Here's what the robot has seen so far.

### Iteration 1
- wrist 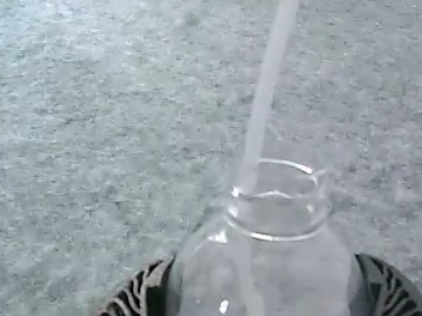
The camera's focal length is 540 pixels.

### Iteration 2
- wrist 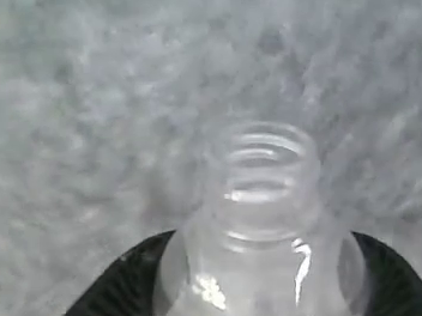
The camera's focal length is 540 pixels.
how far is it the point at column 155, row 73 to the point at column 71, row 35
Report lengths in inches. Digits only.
0.8
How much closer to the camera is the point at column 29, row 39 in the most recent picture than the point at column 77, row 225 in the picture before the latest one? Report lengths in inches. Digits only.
4.6
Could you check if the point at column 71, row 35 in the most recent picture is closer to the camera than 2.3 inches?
no
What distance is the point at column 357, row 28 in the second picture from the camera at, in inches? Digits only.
4.8
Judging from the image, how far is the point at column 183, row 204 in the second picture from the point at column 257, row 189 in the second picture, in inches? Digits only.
0.9
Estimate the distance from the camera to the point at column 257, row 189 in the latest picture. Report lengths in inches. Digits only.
5.2
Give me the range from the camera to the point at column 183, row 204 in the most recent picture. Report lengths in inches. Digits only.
5.6
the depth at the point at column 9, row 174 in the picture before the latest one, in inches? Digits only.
11.1
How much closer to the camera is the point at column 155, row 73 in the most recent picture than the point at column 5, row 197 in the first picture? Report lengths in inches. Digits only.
5.3
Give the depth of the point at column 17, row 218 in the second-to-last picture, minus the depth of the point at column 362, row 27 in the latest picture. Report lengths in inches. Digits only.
5.5
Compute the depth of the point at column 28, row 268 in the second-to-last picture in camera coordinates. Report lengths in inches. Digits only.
9.5
